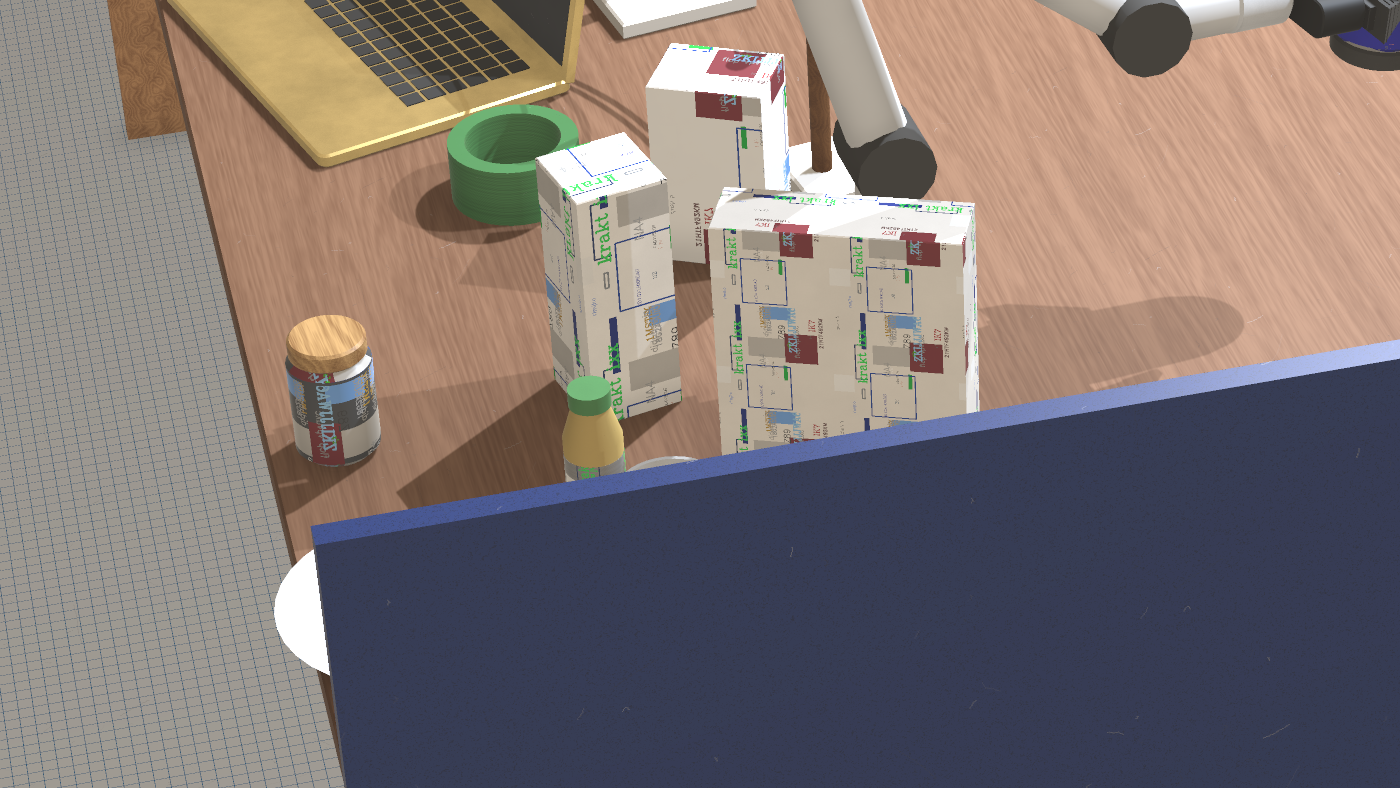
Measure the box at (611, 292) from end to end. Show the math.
True size ≈ 20.6 cm
Edges: (598, 140), (622, 418)
Size in the image = √((622 − 598)² + (418 − 140)²) = 279 px
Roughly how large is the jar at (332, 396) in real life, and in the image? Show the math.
True size ≈ 10.8 cm
Edges: (322, 315), (342, 465)
Size in the image = √((342 − 322)² + (465 − 315)²) = 151 px
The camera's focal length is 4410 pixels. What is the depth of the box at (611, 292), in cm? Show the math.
Depth = focal length × true size ÷ size in the image = 4410 × 20.6 ÷ 279 = 325.6 cm
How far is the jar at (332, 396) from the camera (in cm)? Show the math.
Depth = focal length × true size ÷ size in the image = 4410 × 10.8 ÷ 151 = 315.4 cm
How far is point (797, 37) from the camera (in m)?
3.648
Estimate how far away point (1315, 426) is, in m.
2.723
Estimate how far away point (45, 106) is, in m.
4.974
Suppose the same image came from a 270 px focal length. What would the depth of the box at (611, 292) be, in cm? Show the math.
Depth = focal length × true size ÷ size in the image = 270 × 20.6 ÷ 279 = 19.9 cm
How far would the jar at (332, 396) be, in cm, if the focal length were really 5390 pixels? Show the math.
Depth = focal length × true size ÷ size in the image = 5390 × 10.8 ÷ 151 = 385.5 cm
